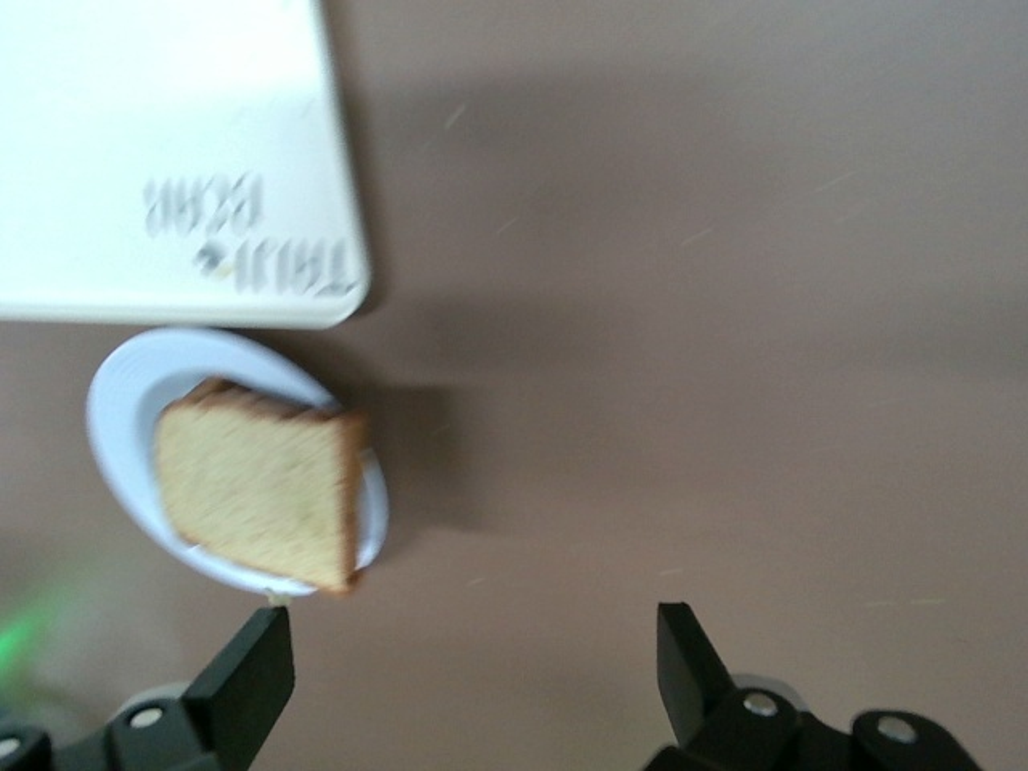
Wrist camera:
I'm curious how wide the bread is. Use centimeters. A rough figure will do. Answer in JSON.
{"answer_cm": 14}

Roughly how far is the plate at (155, 368) from the bread at (259, 473) in the actual scene in centimeters? A rough figure will do. Answer in JSON.
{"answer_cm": 10}

How far is the bread from me, looking through this camera in centimeters? A rough figure will do. Answer in JSON.
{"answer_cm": 38}

